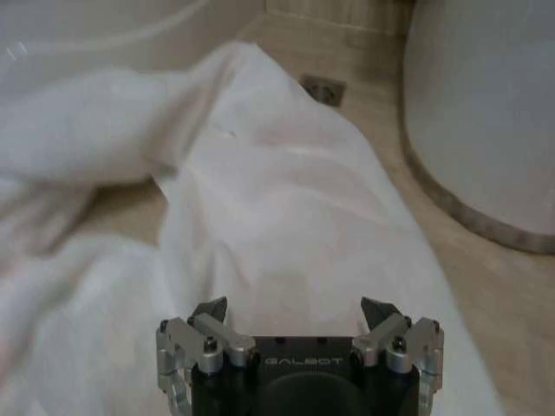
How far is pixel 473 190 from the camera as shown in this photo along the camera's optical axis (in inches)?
12.78

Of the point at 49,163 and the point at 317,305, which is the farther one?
the point at 49,163

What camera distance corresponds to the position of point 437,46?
0.320 metres

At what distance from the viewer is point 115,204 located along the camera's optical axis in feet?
1.144

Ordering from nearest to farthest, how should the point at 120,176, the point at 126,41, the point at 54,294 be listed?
1. the point at 54,294
2. the point at 120,176
3. the point at 126,41

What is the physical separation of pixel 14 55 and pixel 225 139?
31.4 cm

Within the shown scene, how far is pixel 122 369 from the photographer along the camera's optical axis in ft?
0.654

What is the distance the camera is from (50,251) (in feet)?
0.955

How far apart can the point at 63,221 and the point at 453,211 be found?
0.458 m

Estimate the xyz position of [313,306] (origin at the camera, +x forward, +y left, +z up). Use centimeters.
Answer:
(23.6, -2.5, -5.7)

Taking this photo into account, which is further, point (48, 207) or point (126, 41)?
point (126, 41)

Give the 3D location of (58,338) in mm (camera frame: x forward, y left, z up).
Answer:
(212, 172, -70)

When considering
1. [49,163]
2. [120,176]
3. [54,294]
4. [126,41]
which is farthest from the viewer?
[126,41]

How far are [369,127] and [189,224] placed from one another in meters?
0.326

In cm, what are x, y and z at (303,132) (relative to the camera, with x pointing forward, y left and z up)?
(36.8, -2.7, 8.2)

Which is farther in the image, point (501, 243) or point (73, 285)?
point (501, 243)

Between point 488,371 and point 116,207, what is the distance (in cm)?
41.0

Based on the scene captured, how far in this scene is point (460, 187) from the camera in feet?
1.095

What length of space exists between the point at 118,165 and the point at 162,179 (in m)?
0.054

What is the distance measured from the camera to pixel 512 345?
255 millimetres

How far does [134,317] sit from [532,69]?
1.237ft

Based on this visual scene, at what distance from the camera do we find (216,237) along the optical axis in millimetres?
274

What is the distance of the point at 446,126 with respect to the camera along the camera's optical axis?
1.072 ft
